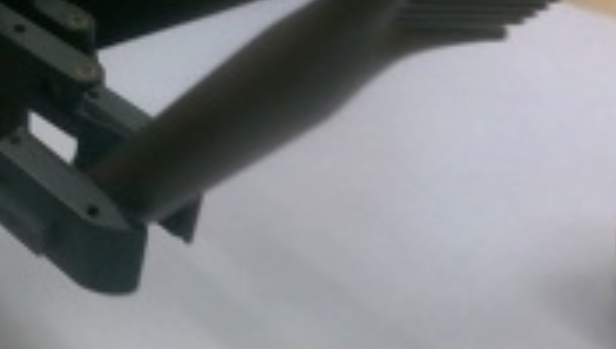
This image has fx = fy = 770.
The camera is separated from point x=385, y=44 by 5.0 in.
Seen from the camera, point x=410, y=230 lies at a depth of 12.1 in.
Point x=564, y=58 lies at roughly 17.1 in from the camera.
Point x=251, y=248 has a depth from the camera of 12.0 in.
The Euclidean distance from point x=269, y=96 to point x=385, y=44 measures 0.9 in.
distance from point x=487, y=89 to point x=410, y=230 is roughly 5.2 in
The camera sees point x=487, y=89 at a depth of 16.1 in.
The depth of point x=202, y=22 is 21.3 in.
